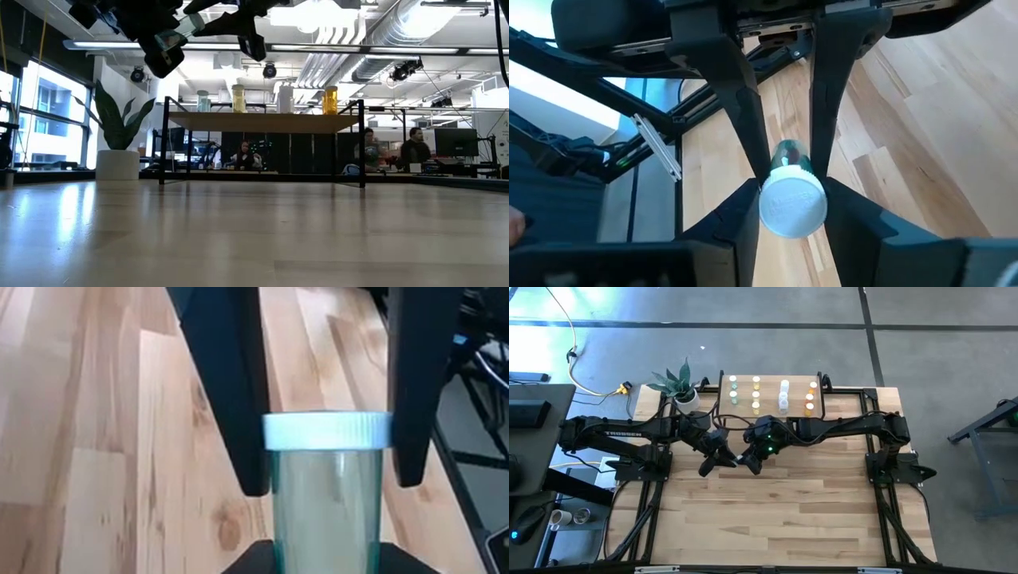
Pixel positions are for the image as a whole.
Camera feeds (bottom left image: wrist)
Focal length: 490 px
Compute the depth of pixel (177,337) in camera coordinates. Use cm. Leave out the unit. 47.0
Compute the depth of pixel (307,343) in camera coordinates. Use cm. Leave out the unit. 55.2
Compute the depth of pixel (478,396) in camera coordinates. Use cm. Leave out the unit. 244.7
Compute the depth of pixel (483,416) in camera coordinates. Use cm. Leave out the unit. 233.2
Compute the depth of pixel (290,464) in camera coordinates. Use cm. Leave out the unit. 9.3
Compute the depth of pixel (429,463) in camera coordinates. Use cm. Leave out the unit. 49.8
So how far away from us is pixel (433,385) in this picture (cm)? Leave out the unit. 10.1
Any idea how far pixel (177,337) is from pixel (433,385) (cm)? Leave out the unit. 39.1
